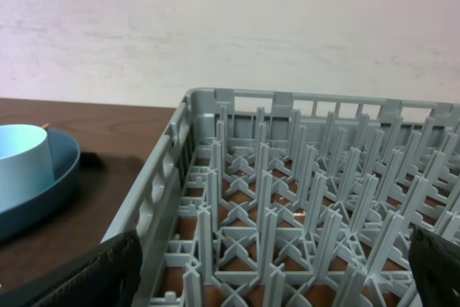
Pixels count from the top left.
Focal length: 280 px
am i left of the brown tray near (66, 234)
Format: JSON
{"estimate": false}

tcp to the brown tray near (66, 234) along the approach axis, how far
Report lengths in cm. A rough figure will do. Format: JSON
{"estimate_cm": 15}

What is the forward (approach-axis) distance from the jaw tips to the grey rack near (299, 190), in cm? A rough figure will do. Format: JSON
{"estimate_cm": 23}

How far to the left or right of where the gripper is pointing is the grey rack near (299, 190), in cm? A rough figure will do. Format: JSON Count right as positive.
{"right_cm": 4}

